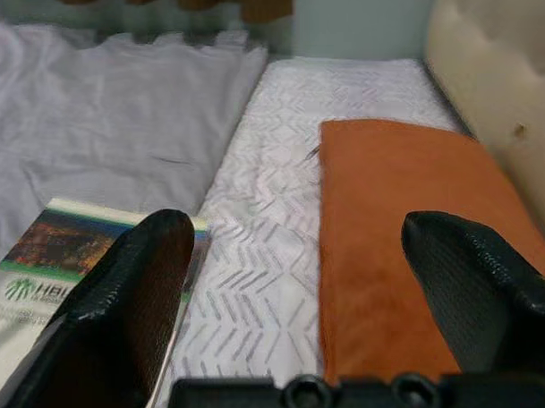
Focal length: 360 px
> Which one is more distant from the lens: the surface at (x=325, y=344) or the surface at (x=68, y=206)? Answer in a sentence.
Given the surface at (x=325, y=344) and the surface at (x=68, y=206), the farther one from the lens is the surface at (x=68, y=206).
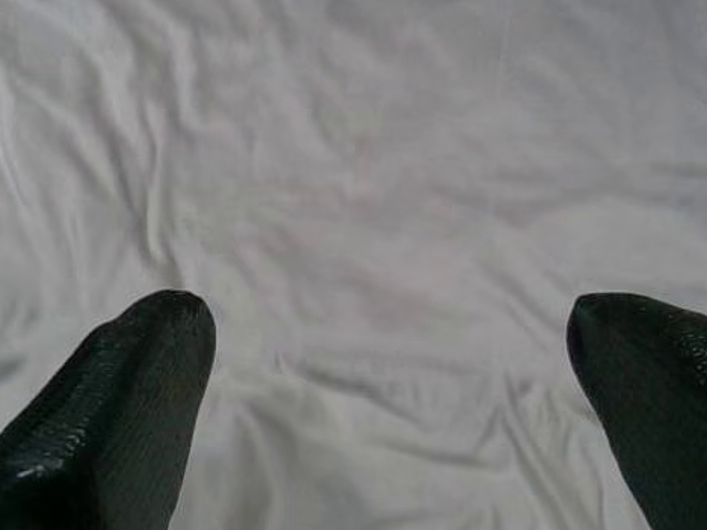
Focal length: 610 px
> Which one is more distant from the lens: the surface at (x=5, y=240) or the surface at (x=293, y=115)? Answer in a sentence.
Given the surface at (x=5, y=240) and the surface at (x=293, y=115), the farther one from the lens is the surface at (x=293, y=115).
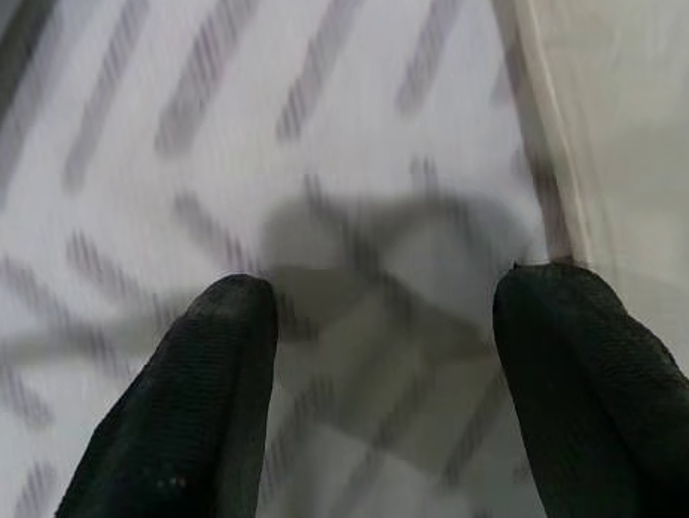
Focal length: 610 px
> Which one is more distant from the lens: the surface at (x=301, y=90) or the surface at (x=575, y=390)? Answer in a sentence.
Given the surface at (x=301, y=90) and the surface at (x=575, y=390), the farther one from the lens is the surface at (x=301, y=90).
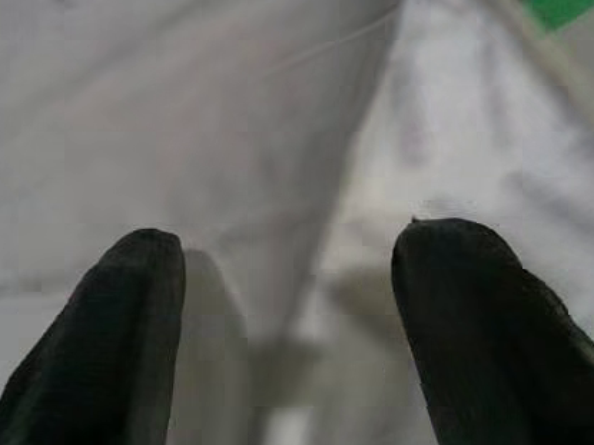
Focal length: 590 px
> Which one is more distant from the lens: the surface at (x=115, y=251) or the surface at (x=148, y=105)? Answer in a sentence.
Given the surface at (x=115, y=251) and the surface at (x=148, y=105), the farther one from the lens is the surface at (x=148, y=105).
